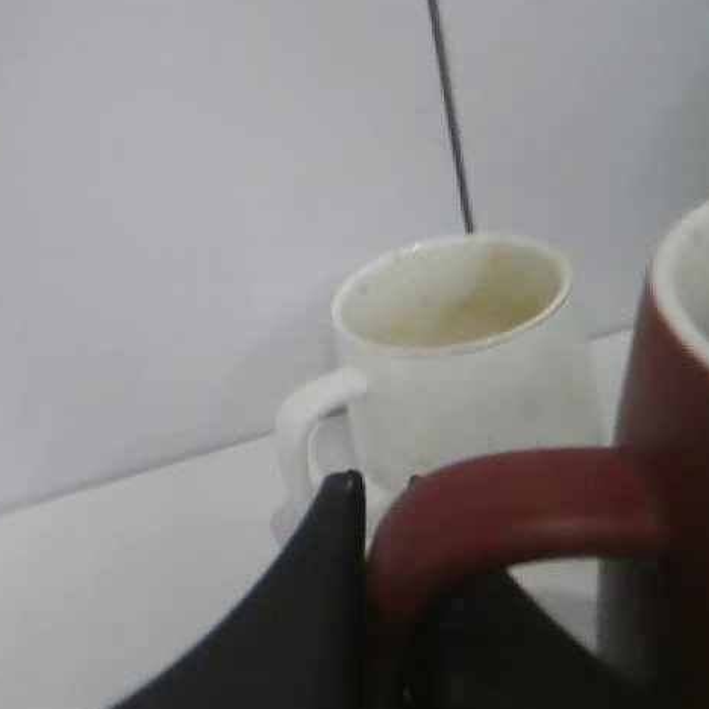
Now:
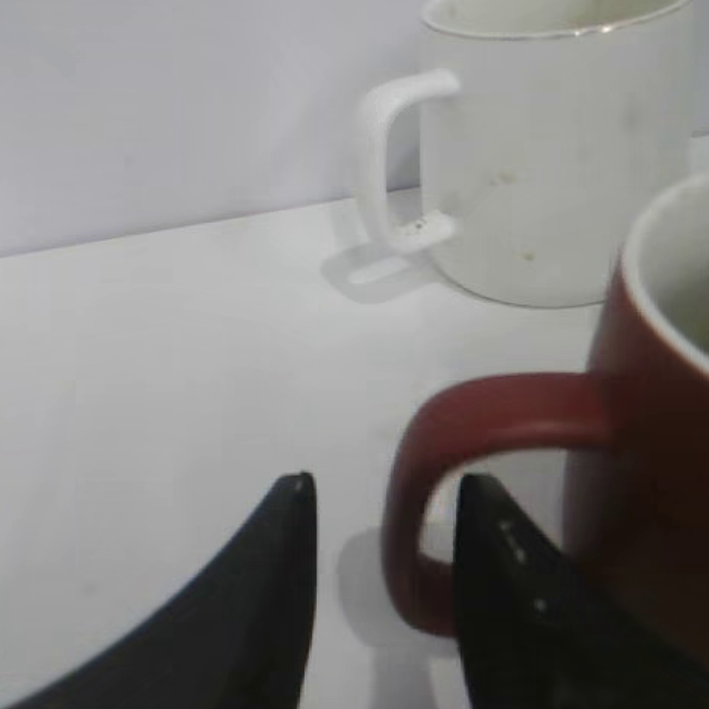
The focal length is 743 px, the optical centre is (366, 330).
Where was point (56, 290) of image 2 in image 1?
[18, 566]
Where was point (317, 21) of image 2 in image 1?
[249, 287]
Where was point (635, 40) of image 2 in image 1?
[519, 347]
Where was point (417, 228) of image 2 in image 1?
hidden
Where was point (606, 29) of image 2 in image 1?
[490, 341]
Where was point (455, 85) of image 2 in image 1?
[366, 386]
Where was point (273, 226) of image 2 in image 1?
[226, 469]
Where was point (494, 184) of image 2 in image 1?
[414, 465]
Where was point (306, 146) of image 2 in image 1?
[252, 388]
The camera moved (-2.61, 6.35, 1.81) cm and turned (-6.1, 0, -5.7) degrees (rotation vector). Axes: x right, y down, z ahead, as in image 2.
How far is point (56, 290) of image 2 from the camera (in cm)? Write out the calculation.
Match in image 1: (18, 566)
Lens distortion: small
Corrected for the turn = (18, 566) rotated by (6.1, 0, 5.7) degrees = (9, 447)
Disparity in y = 447 - 290 = 157 px
Pixels from centre = 447 - 330 = 117 px
Depth = (focal length * move down - pixels from centre * move ahead) / disparity = (743 * 6.35 - 117 * 1.81) / 157 = (4718.05 - 211.77) / 157 = 4506.28 / 157 = 28.7 cm
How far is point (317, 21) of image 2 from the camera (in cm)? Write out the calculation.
Match in image 1: (249, 287)
Lens distortion: small
Corrected for the turn = (249, 287) rotated by (6.1, 0, 5.7) degrees = (256, 195)
Disparity in y = 195 - 21 = 174 px
Pixels from centre = 195 - 330 = -135 px
Depth = (focal length * move down - pixels from centre * move ahead) / disparity = (743 * 6.35 - (-135) * 1.81) / 174 = (4718.05 - (-244.35)) / 174 = 4962.4 / 174 = 28.5 cm
